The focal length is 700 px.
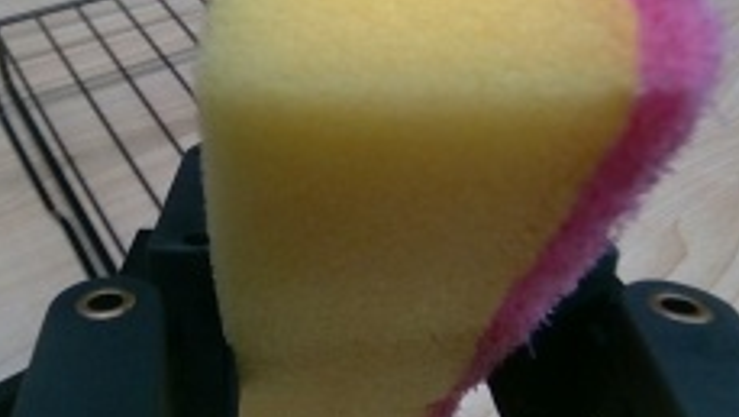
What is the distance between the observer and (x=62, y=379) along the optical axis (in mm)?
60

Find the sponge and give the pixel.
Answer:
(437, 88)

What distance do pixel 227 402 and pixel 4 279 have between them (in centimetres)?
19.4

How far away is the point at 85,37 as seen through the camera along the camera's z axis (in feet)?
1.064

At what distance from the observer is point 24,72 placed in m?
0.300

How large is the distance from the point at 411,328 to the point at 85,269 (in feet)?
0.687

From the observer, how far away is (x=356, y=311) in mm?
60

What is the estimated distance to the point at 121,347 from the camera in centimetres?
6.5

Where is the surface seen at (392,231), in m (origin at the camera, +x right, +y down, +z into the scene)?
(0.001, 0.002, 0.050)

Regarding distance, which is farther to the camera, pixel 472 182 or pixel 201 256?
pixel 201 256

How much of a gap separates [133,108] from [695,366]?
273mm

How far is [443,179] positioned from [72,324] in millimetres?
43

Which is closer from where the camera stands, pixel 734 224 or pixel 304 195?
pixel 304 195

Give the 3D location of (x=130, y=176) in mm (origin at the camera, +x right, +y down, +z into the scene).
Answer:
(-97, -13, 275)

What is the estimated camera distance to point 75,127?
0.938ft

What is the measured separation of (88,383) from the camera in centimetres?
6.0

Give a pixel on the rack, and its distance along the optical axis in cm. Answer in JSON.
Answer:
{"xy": [85, 72], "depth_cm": 30.8}

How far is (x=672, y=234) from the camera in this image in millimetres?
314

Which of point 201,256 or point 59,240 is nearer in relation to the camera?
point 201,256
